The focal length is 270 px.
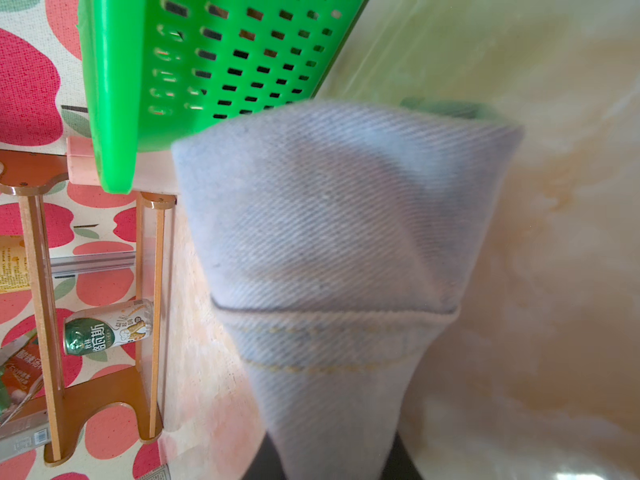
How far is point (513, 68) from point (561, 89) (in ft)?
0.052

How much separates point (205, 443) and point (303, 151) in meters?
0.422

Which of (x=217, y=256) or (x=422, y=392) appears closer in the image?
(x=217, y=256)

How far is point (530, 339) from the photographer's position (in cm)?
8.6

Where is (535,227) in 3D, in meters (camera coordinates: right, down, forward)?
(0.068, -0.004, 0.083)

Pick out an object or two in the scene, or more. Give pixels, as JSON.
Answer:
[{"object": "light blue denim skirt", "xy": [335, 232]}]

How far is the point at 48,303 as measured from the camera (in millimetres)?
415

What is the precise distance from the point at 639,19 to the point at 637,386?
0.088 m

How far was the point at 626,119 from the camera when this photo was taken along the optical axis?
0.220 ft

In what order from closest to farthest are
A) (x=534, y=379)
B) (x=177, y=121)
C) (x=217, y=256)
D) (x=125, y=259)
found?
(x=217, y=256), (x=534, y=379), (x=177, y=121), (x=125, y=259)

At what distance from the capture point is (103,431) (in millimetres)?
655

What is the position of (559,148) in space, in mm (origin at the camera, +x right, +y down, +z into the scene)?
(71, -25, 77)

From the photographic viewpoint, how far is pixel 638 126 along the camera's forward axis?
0.215 feet

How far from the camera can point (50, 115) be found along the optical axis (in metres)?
0.425

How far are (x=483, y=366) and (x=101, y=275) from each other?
38.27 inches

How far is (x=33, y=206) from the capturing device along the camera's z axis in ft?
1.129

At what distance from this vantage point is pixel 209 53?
99mm

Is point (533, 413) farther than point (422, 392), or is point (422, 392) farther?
point (422, 392)
